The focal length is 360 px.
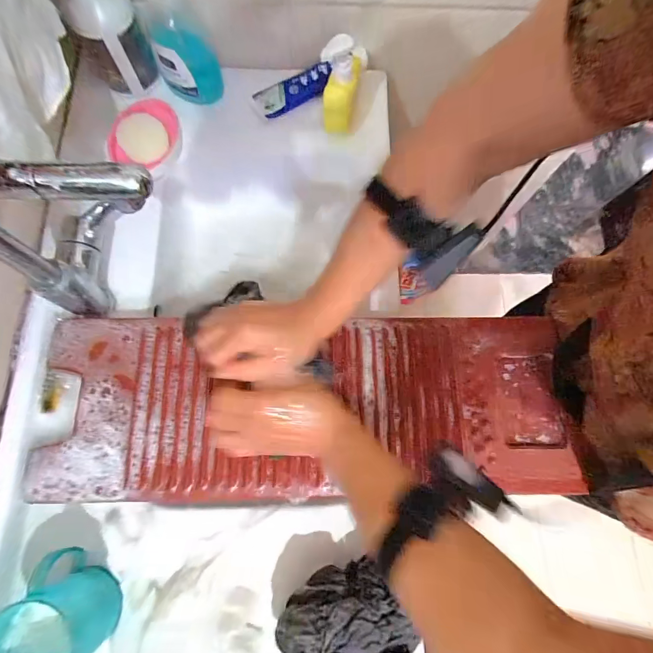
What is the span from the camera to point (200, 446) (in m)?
0.392

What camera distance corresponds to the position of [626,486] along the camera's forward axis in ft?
1.235

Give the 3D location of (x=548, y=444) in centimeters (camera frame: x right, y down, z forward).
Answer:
(25.5, 13.5, 41.0)

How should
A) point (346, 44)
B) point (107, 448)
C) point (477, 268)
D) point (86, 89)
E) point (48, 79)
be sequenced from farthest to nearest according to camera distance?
point (477, 268) > point (86, 89) > point (346, 44) > point (107, 448) > point (48, 79)

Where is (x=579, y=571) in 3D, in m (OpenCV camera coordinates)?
(0.364, 0.352, 0.516)

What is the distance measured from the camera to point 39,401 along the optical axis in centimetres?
41.3

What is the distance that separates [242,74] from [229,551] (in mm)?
669

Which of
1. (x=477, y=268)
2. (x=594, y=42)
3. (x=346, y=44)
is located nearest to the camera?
(x=594, y=42)

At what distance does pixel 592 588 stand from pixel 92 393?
70.4 centimetres

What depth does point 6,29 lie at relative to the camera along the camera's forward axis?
0.284 m

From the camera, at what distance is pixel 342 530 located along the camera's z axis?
0.407 meters

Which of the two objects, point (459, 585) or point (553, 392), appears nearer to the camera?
point (459, 585)

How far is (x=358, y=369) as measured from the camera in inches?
16.49

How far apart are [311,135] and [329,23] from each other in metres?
0.152

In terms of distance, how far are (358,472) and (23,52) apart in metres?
0.443

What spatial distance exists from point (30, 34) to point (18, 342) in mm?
306

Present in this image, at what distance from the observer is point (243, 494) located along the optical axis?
38.6 centimetres

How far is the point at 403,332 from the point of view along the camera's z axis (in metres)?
0.433

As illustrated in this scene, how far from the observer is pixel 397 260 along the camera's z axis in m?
0.324

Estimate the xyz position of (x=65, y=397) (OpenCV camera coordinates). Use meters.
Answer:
(-0.306, 0.083, 0.421)

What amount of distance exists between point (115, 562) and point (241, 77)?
67.7 centimetres

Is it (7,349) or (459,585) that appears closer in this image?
(459,585)

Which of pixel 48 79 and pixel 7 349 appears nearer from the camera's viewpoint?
pixel 48 79
